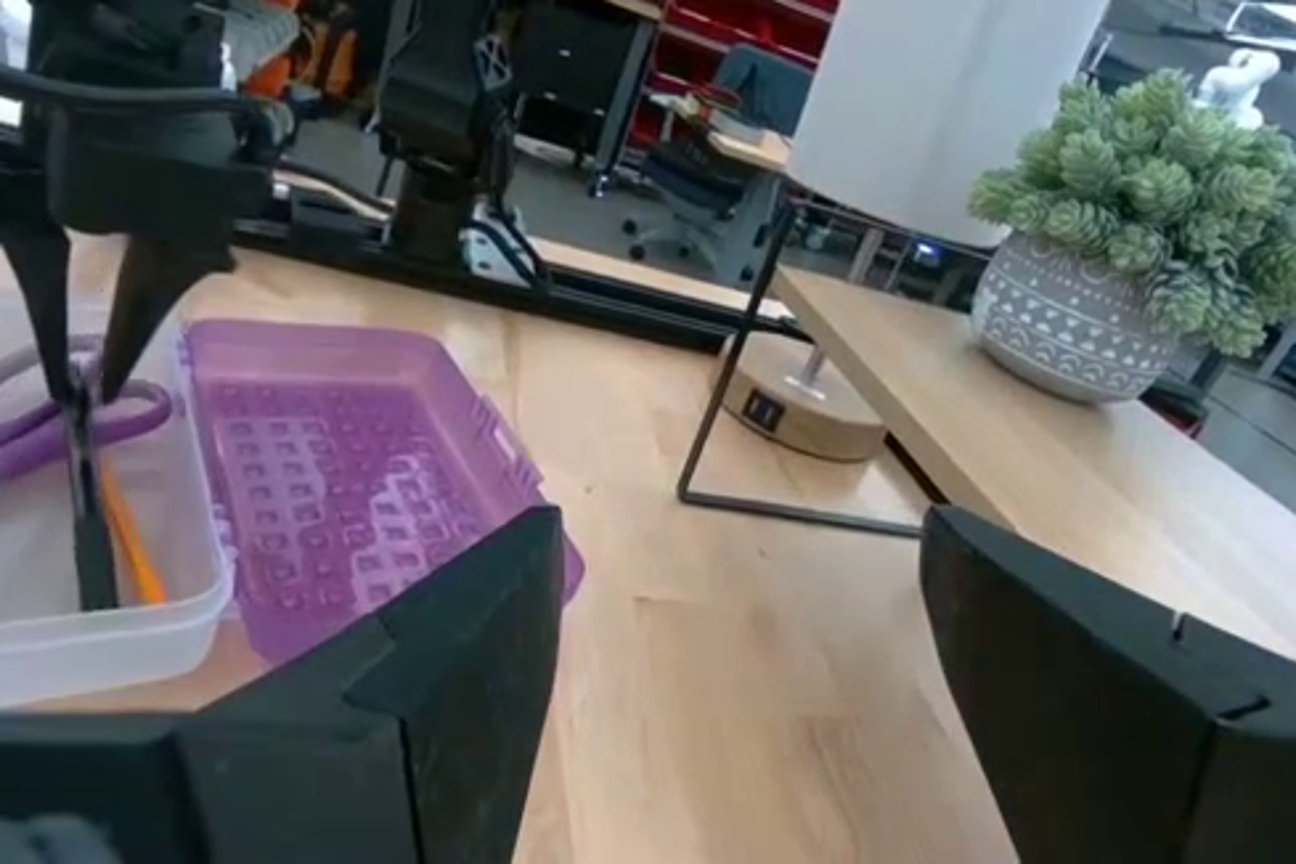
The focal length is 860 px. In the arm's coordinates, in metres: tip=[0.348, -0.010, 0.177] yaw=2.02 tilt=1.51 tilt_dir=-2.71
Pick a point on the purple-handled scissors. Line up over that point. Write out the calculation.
Purple-handled scissors: at (3, 449)
Spot straight below the gripper: below the image
Offset right in the image ≈ -0.218 m
Offset up in the image ≈ 0.188 m
Image right, in the arm's axes = (cos(yaw), sin(yaw)) = (cos(2.02), sin(2.02)) = (-0.434, 0.901)
Image up, in the arm's axes = (-sin(yaw), cos(yaw)) = (-0.901, -0.434)
Move = offset right × image right + offset up × image up = -0.218 × (-0.434, 0.901) + 0.188 × (-0.901, -0.434) = (-0.075, -0.278) m
New position = tip + move = (0.348, -0.010) + (-0.075, -0.278) = (0.273, -0.288) m
Length of the move = √((-0.075)² + (-0.278)²) = 0.288 m
Lined up before moving (within 0.02 m)? 0.288 ≥ 0.02, so no
